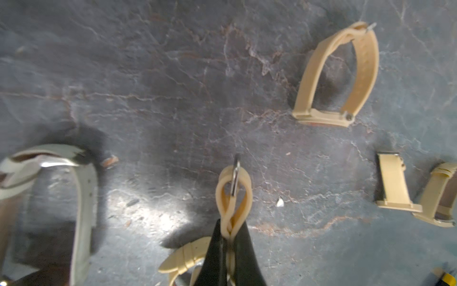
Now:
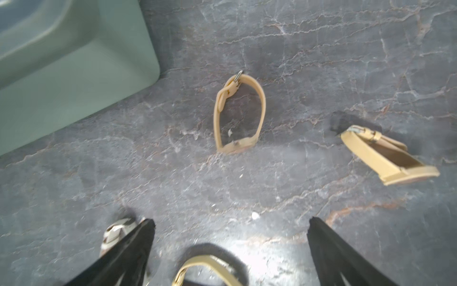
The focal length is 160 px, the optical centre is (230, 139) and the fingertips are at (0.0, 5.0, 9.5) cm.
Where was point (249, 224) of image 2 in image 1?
[269, 210]
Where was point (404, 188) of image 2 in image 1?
[377, 211]
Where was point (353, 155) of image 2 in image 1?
[371, 174]
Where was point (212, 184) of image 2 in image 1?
[253, 149]
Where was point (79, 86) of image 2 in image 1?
out of view
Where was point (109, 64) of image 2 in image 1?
out of view
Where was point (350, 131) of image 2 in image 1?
[396, 156]
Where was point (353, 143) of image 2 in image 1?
[390, 166]
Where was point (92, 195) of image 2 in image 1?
out of view
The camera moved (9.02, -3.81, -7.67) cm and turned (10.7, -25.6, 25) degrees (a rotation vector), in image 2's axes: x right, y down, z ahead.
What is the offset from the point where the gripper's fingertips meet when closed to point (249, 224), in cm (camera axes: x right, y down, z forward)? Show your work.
In image 1: (269, 210)
Lens distortion: small
With the camera's turn undone = (269, 210) rotated by (-10.7, 25.6, -25) degrees = (423, 226)
Parallax in x = 423 − 249 = 174 px
Pixels from centre = 423 − 230 = 193 px
Depth = (focal length × move right − pixels from centre × move ahead) ÷ parallax = (160 × 9.02 − 193 × (-7.67)) ÷ 174 = (1443.2 − (-1480.31)) ÷ 174 = 2923.51 ÷ 174 = 16.8 cm
Right of the camera ≈ 2.0 cm
Down from the camera ≈ 8.4 cm
Offset = (right, down, depth) − fingertips = (2.0, 8.4, 16.8) − (0.0, 5.0, 9.5) = (2.0, 3.4, 7.3) cm
If I closed now, would that point be between the fingertips? no
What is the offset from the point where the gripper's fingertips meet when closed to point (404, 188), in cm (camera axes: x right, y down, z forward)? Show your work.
In image 1: (377, 211)
Lens distortion: small
With the camera's turn undone = (377, 211) rotated by (-10.7, 25.6, -25) degrees = (750, 166)
Parallax in x = 750 − 404 = 346 px
Pixels from centre = 750 − 230 = 520 px
Depth = (focal length × move right − pixels from centre × move ahead) ÷ parallax = (160 × 9.02 − 520 × (-7.67)) ÷ 346 = (1443.2 − (-3988.4)) ÷ 346 = 5431.6 ÷ 346 = 15.7 cm
Right of the camera ≈ 17.2 cm
Down from the camera ≈ 4.6 cm
Offset = (right, down, depth) − fingertips = (17.2, 4.6, 15.7) − (0.0, 5.0, 9.5) = (17.2, -0.4, 6.2) cm
If I closed now, would that point be between the fingertips? no
